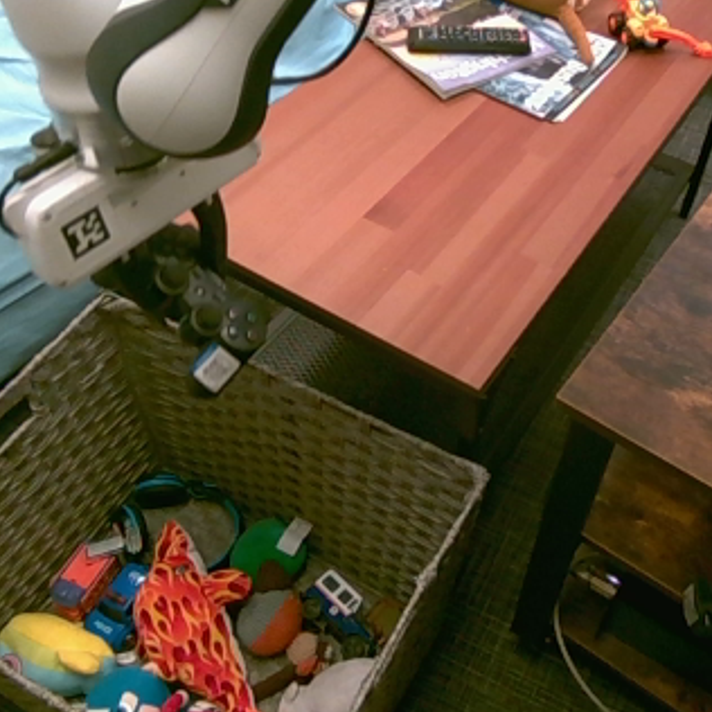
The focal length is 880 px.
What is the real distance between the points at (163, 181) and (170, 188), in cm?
0.9
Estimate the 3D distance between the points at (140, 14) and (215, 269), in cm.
33.6
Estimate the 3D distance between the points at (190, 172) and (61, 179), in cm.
10.0
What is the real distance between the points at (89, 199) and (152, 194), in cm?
5.0
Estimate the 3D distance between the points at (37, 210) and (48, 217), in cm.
0.9
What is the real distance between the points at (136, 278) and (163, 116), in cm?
24.9
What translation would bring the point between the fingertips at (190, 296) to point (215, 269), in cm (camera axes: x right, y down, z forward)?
2.0, -2.4, 0.6
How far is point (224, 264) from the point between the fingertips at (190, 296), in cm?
4.0
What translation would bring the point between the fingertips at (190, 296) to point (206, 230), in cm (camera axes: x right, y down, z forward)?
2.4, -5.5, -3.1
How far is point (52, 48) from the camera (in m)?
0.553
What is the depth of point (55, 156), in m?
0.606
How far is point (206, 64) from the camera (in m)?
0.478
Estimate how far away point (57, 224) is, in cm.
61.6
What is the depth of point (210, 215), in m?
0.733
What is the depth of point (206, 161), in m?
0.695
